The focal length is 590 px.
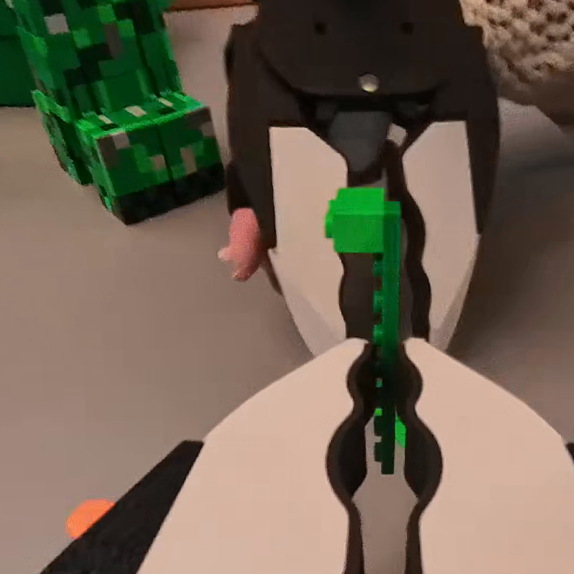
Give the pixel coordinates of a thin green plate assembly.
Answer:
[384,392]

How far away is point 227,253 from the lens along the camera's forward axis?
0.910 ft

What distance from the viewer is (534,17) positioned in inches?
11.42

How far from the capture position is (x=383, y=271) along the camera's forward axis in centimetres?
12.1

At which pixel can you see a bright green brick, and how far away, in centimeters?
(355, 221), 11.5 centimeters

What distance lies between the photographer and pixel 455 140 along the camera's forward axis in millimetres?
220
